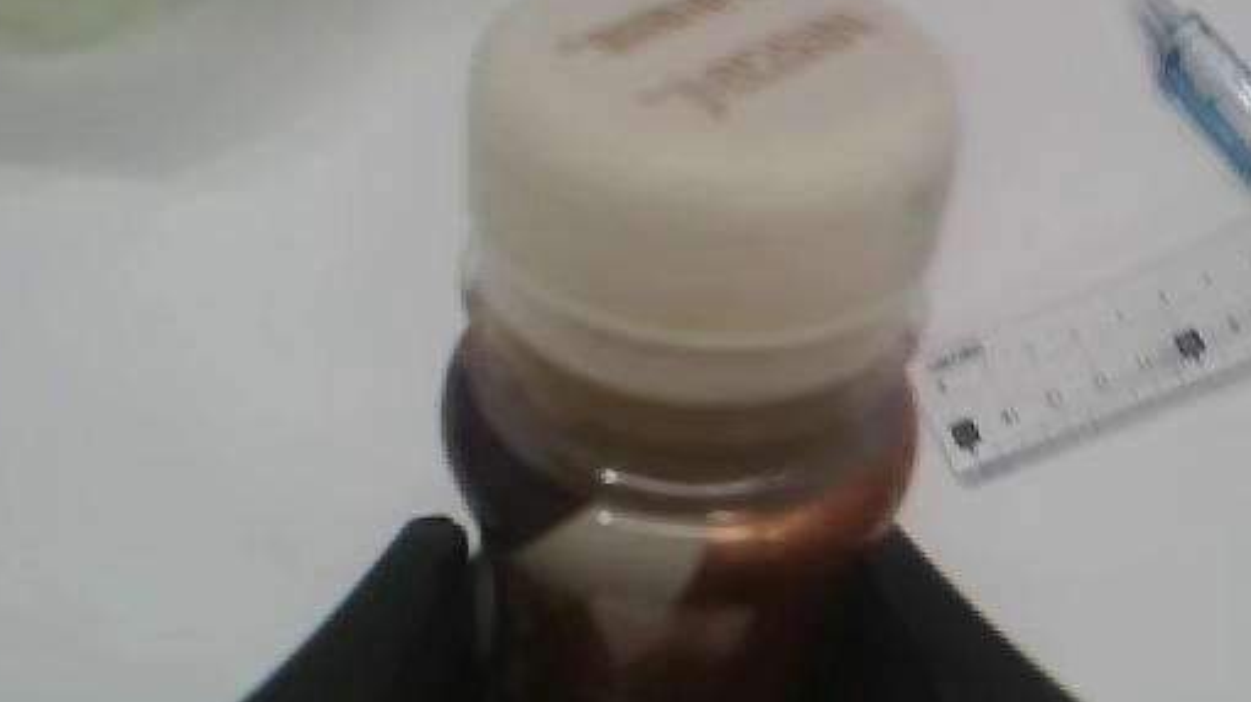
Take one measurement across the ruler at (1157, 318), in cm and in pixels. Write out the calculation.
True span ≈ 2.8 cm
Opposite edges: (1139, 271), (1188, 397)
Apparent span = √((1188 - 1139)² + (397 - 271)²) = 135 px
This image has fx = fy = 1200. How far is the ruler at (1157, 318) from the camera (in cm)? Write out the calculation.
Depth = focal length · true span / apparent span = 1200 · 2.8 / 135 = 24.9 cm
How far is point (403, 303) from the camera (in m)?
0.265
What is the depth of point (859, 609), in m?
0.103
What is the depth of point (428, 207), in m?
0.273
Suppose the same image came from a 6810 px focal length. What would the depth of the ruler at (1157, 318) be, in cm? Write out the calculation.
Depth = focal length · true span / apparent span = 6810 · 2.8 / 135 = 141.2 cm
